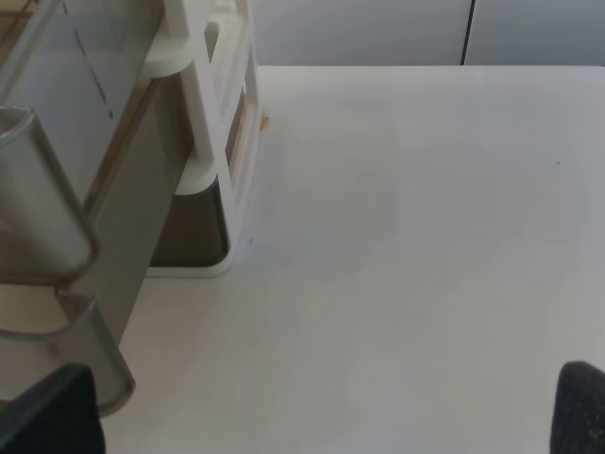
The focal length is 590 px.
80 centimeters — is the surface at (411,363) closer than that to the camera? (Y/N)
Y
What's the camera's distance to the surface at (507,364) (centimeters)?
Looks like 42 centimeters.
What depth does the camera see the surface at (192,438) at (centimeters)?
Roughly 39 centimeters.
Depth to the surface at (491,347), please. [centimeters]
Estimated at 43 centimeters.
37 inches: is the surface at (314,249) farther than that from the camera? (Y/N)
N
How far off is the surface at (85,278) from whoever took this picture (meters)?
It's about 0.27 meters away.
